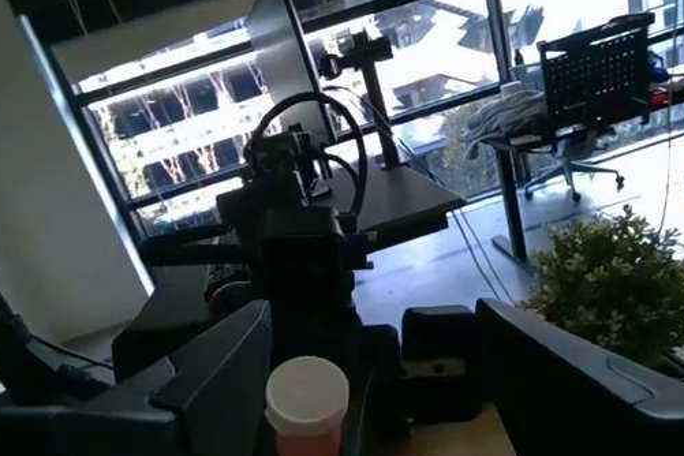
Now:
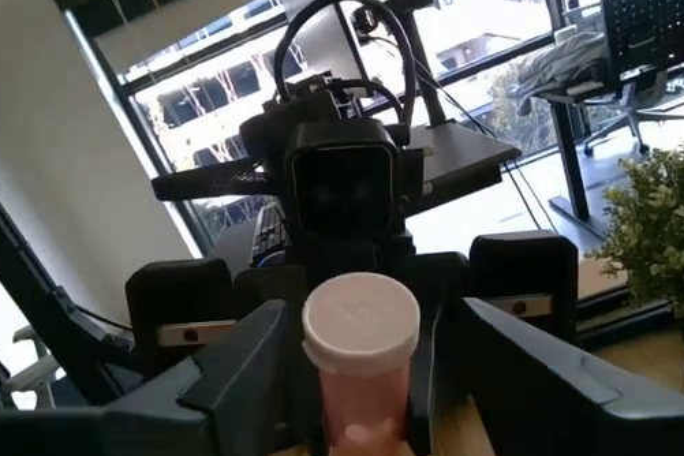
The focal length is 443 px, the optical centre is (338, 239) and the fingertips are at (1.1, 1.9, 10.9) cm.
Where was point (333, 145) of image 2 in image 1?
[295, 233]
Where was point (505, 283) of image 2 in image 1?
[429, 346]
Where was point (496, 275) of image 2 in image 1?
[421, 340]
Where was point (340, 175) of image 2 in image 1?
[300, 256]
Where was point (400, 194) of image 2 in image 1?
[348, 270]
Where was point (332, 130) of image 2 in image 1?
[294, 220]
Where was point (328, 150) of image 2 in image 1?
[290, 237]
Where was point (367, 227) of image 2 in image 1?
[321, 297]
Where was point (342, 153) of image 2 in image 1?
[301, 240]
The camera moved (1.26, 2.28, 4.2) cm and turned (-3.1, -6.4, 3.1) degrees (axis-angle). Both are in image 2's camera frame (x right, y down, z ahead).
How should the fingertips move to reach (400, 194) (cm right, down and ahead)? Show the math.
Same point in image 1: (348, 270)
Lens distortion: small
Without the rotation = (348, 270) rotated by (3.1, 6.4, -3.1) degrees = (399, 244)
Parallax in y = 244 - 194 = 50 px
Pixels from centre = 244 - 239 = 5 px
Depth = (focal length · move down - pixels from centre · move ahead) / parallax = (443 · 2.28 - 5 · 4.2) / 50 = (1010.04 - 21) / 50 = 989.04 / 50 = 19.8 cm
Right of the camera = (x - centre x) · depth / focal length = (400 - 338) · 19.8 / 443 = 2.8 cm
Down from the camera = (y - centre y) · depth / focal length = (194 - 239) · 19.8 / 443 = -2.0 cm
From the fingertips = (right, down, depth) - fingertips = (2.8, -2.0, 19.8) - (1.1, 1.9, 10.9) = (1.7, -3.9, 8.9) cm
Would closing now pinch that exact spot? no
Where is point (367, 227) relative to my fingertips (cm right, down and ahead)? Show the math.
Same point in image 1: (321, 297)
Lens distortion: small
Without the rotation = (321, 297) rotated by (3.1, 6.4, -3.1) degrees = (373, 272)
Parallax in y = 272 - 227 = 45 px
Pixels from centre = 272 - 239 = 33 px
Depth = (focal length · move down - pixels from centre · move ahead) / parallax = (443 · 2.28 - 33 · 4.2) / 45 = (1010.04 - 138.6) / 45 = 871.44 / 45 = 19.4 cm
Right of the camera = (x - centre x) · depth / focal length = (367 - 338) · 19.4 / 443 = 1.3 cm
Down from the camera = (y - centre y) · depth / focal length = (227 - 239) · 19.4 / 443 = -0.5 cm
From the fingertips = (right, down, depth) - fingertips = (1.3, -0.5, 19.4) - (1.1, 1.9, 10.9) = (0.2, -2.4, 8.5) cm
Would closing now pinch that exact spot? no
